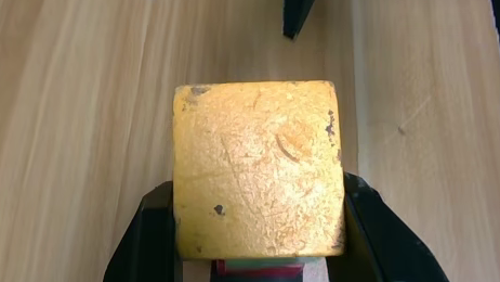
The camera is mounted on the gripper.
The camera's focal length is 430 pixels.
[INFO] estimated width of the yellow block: 40 mm
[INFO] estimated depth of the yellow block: 102 mm
